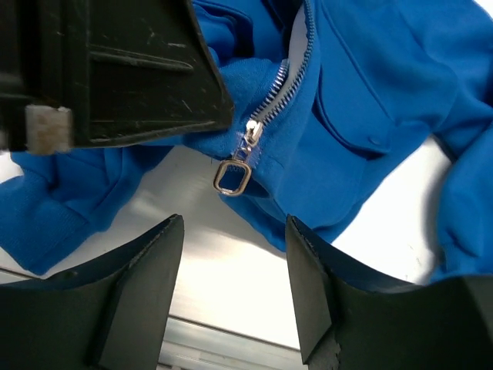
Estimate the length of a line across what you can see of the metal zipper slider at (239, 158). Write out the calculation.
Actual span ≈ 4.3 cm
Endpoints: (226, 194), (254, 120)
Apparent span = √((254 - 226)² + (194 - 120)²) = 79 px
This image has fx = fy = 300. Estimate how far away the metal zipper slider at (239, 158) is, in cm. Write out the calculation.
Distance from the camera = focal length · actual span / apparent span = 300 · 4.3 / 79 = 16.3 cm
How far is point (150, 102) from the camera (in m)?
0.103
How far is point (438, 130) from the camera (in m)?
0.376
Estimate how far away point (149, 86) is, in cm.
10.1
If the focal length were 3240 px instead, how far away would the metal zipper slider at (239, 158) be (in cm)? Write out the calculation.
Distance from the camera = focal length · actual span / apparent span = 3240 · 4.3 / 79 = 176.4 cm
